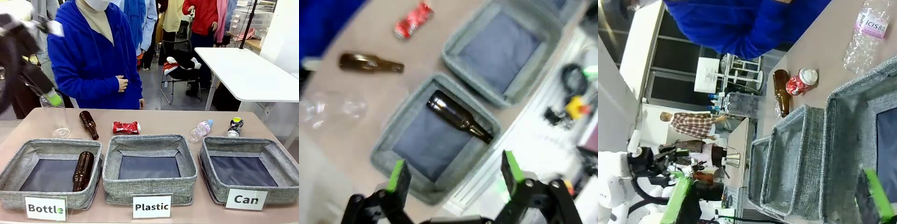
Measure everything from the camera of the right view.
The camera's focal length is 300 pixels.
**Question:** Find the distance between the point at (x=783, y=162) and the camera.
**Answer:** About 80.4 cm.

**Question:** Find the distance between the point at (x=844, y=106) and the camera.
**Answer:** About 47.8 cm.

**Question:** Find the distance between the point at (x=769, y=186) and the camera.
**Answer:** About 78.0 cm.

**Question:** Find the distance between the point at (x=731, y=212) and the camera.
**Answer:** About 232.8 cm.

**Question:** Find the distance between the point at (x=644, y=155) and the camera.
**Answer:** About 82.5 cm.

